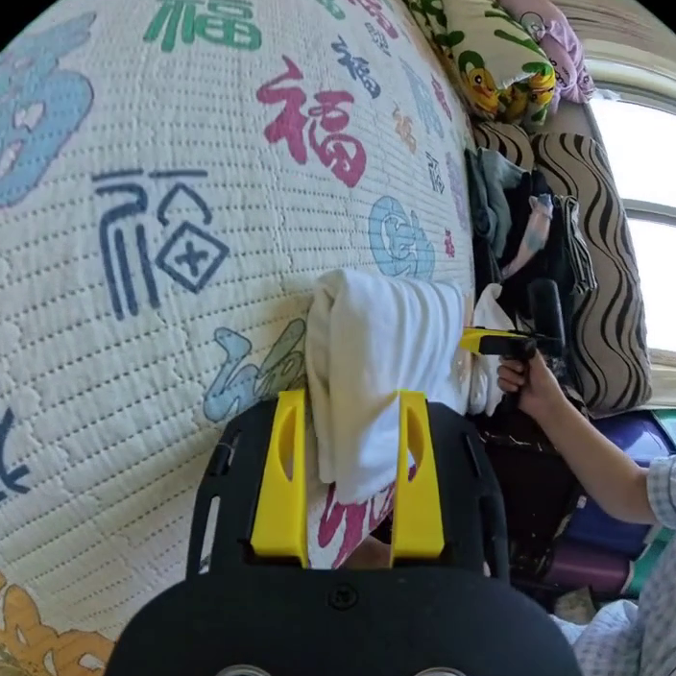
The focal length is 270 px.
[INFO] distance from the point at x=163, y=335 to the point at x=189, y=223 (inches): 2
[INFO] the point at x=145, y=218 z-depth (inches): 3
[INFO] camera range to the point at x=157, y=553 (inches): 3
[INFO] depth to the point at x=252, y=180 (inches): 5
[INFO] camera-to-point at x=163, y=335 distance (inches): 4
